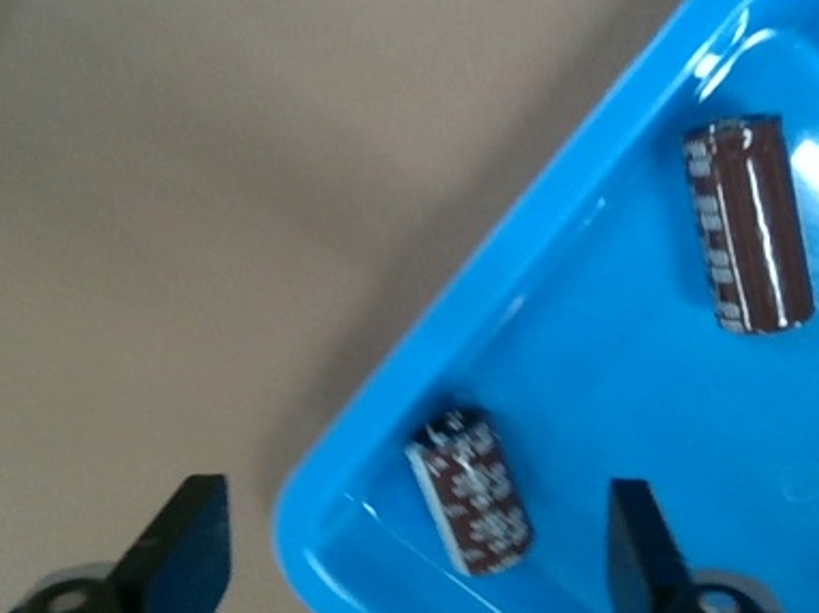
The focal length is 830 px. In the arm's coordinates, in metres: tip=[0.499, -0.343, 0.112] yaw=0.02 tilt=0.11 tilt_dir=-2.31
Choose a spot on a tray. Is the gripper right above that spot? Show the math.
Tray: at (400, 432)
Where the gripper would land: (463, 354)
Error right in the image ≈ -0.019 m
Error up in the image ≈ -0.021 m
Image right, in the arm's axes = (cos(yaw), sin(yaw)) = (cos(0.02), sin(0.02)) = (1.000, 0.020)
Image up, in the arm's axes = (-sin(yaw), cos(yaw)) = (-0.020, 1.000)
Move = error right * image right + error up * image up = -0.019 * (1.000, 0.020) + (-0.021) * (-0.020, 1.000) = (-0.019, -0.021) m
Goal = tip + move = (0.499, -0.343) + (-0.019, -0.021) = (0.480, -0.364) m
Length of the move = sqrt((-0.019)^2 + (-0.021)^2) = 0.028 m
Lined up (within 0.02 m)? 0.028 >= 0.02, so no
